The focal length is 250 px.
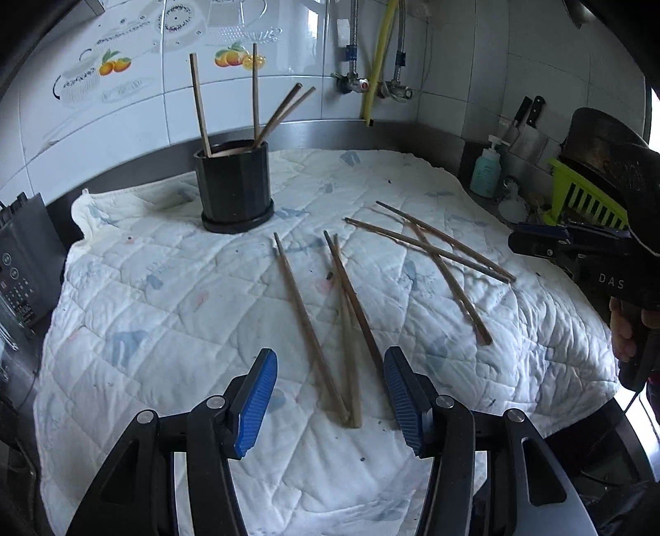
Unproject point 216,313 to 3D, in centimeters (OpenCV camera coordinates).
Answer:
(-10.8, 2.5, 22.4)

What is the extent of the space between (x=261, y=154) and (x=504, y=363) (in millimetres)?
367

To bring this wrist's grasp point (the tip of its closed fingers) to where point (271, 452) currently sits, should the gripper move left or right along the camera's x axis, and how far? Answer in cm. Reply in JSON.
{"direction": "left", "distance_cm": 3.9}

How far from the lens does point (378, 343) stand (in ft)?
0.687

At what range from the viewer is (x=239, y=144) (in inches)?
12.94

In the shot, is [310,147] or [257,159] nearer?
[257,159]

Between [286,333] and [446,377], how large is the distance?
0.142 metres

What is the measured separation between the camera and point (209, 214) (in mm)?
318

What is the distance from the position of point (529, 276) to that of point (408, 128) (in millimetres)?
534

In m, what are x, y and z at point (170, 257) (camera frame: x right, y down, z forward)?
(-0.210, -0.039, 0.283)

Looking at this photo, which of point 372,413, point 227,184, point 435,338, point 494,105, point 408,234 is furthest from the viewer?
point 494,105

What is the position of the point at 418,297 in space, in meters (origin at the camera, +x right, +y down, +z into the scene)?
(0.090, 0.011, 0.250)

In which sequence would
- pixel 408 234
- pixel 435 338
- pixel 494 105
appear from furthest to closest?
1. pixel 494 105
2. pixel 408 234
3. pixel 435 338

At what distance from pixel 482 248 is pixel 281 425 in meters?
0.352

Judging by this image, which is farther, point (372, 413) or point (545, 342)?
point (545, 342)

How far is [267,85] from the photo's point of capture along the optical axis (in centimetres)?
37.6

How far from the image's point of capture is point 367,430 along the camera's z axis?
0.156 m

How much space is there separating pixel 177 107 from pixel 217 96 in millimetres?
78

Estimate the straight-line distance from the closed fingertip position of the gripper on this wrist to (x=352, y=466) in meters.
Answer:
0.087

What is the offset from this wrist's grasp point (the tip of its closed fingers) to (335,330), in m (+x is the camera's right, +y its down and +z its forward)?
(0.005, 0.003, 0.088)

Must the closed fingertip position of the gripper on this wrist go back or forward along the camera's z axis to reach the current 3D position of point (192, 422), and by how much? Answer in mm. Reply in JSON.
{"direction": "back", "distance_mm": 69}

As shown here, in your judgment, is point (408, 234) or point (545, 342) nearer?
point (545, 342)

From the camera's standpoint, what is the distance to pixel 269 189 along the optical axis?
1.119 ft

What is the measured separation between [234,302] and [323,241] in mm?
137

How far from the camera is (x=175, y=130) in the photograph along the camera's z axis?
340 mm

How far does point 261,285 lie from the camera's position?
0.835ft

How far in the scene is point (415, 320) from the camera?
22.8cm
